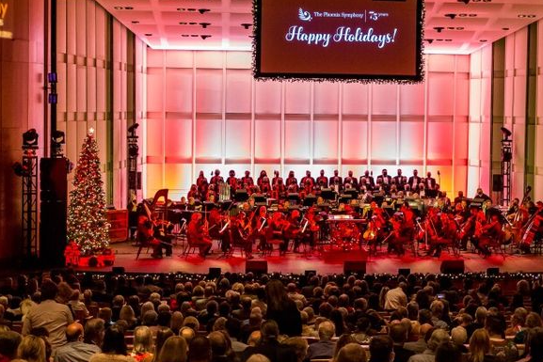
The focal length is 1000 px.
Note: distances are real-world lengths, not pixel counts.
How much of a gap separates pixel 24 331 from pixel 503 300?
19.3 ft

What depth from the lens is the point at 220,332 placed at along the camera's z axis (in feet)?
22.4

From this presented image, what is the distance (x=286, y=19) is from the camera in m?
18.2

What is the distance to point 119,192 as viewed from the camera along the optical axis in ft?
86.0

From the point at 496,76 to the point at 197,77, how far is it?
8.83m

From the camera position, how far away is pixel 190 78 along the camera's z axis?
1176 inches

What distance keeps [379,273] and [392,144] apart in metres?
13.5

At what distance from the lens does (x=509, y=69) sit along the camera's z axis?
1039 inches

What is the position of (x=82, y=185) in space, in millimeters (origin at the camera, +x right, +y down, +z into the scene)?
(-3490, 80, 18864)

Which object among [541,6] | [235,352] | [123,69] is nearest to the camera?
[235,352]

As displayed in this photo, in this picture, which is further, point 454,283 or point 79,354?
point 454,283

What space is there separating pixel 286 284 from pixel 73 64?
1009cm

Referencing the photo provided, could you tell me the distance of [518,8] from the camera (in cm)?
2288

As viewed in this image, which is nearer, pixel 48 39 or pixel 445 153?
pixel 48 39

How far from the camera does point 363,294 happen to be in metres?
11.6

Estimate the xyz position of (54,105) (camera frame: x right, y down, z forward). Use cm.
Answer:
(-415, -145, 1947)

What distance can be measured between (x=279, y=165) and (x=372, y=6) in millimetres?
12091

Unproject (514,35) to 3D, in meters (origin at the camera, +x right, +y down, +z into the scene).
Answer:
(6.45, -3.88, 26.06)

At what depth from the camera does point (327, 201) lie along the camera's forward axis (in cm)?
2149

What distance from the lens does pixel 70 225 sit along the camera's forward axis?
1856cm

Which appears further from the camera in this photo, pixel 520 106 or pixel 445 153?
pixel 445 153

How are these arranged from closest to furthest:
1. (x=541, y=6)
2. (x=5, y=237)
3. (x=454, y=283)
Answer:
(x=454, y=283)
(x=5, y=237)
(x=541, y=6)

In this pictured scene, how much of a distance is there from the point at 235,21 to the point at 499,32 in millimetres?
7047
